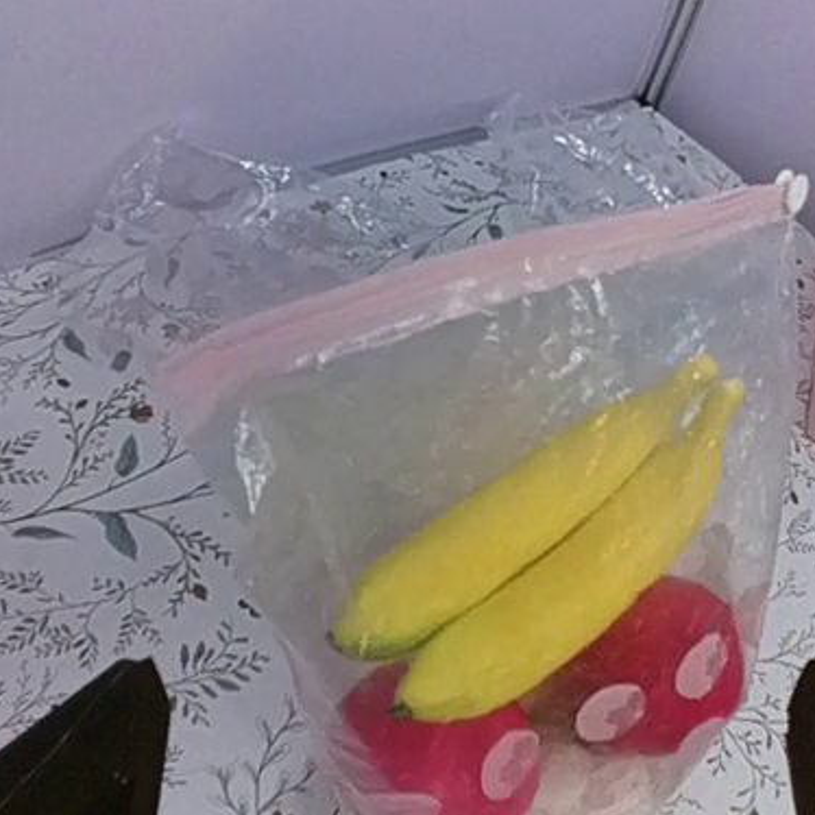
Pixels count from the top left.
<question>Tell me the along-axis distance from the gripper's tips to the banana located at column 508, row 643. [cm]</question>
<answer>around 9.5 centimeters</answer>
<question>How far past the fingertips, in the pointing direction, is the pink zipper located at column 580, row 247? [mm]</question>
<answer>around 161 millimeters</answer>
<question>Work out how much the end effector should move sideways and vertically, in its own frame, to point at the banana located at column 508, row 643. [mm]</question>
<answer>10 millimeters right and 96 millimeters down</answer>
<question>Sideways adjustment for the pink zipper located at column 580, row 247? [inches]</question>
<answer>1.3 inches right</answer>
